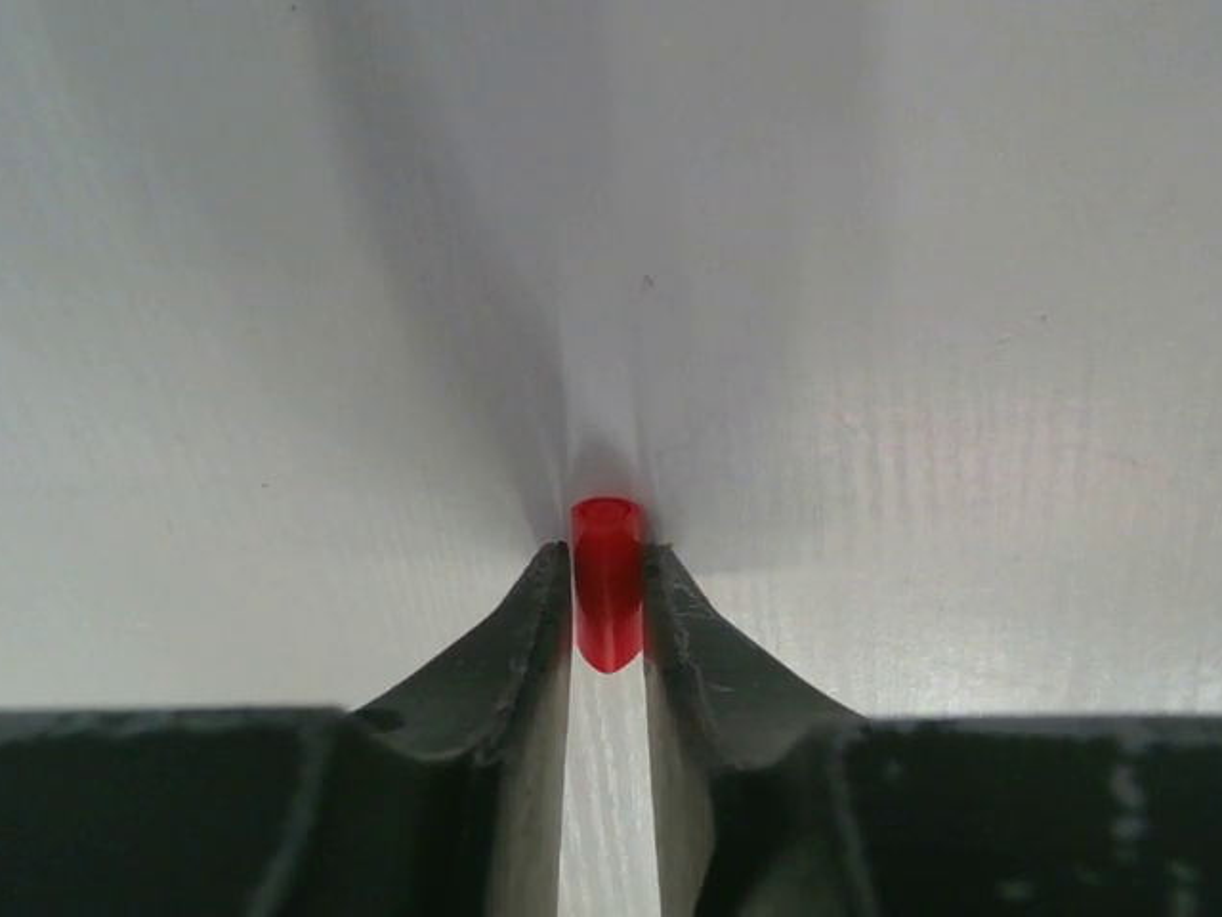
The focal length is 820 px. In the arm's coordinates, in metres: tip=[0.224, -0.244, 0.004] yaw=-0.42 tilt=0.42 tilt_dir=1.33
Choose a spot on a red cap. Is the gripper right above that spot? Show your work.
Red cap: pixel (610, 520)
Where the gripper would land: (608, 559)
Error right in the image ~ 0.001 m
Error up in the image ~ 0.012 m
Image right, in the arm's axes = (cos(yaw), sin(yaw)) = (cos(-0.42), sin(-0.42)) = (0.913, -0.408)
Image up, in the arm's axes = (-sin(yaw), cos(yaw)) = (0.408, 0.913)
Move = error right * image right + error up * image up = 0.001 * (0.913, -0.408) + 0.012 * (0.408, 0.913) = (0.006, 0.011) m
New position = tip + move = (0.224, -0.244) + (0.006, 0.011) = (0.230, -0.233) m
Length of the move = sqrt(0.006**2 + 0.011**2) = 0.013 m
Lined up (within 0.02 m)? 0.013 < 0.02, so yes
